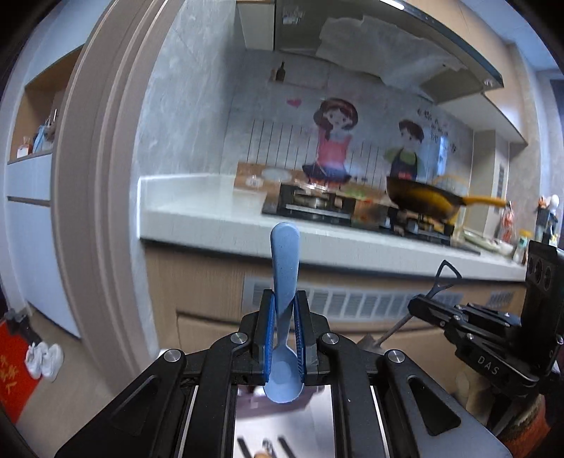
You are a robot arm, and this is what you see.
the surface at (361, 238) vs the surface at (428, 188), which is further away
I think the surface at (428, 188).
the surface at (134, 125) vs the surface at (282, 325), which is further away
I think the surface at (134, 125).
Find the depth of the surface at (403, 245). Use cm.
About 35.9 cm from the camera.
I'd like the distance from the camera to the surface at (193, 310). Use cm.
Its depth is about 39.7 cm.
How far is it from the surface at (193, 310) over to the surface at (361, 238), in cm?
About 34.9 cm.
